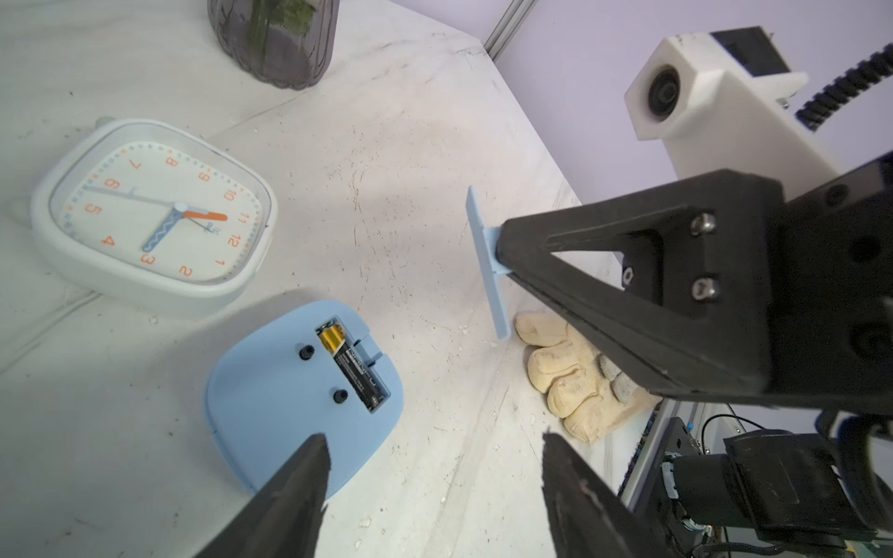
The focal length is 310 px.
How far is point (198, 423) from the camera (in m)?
0.167
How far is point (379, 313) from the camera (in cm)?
25.8
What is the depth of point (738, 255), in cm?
9.5
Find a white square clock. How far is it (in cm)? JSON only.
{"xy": [155, 213], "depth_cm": 16.8}
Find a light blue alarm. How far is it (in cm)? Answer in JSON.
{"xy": [270, 395], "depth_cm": 15.8}
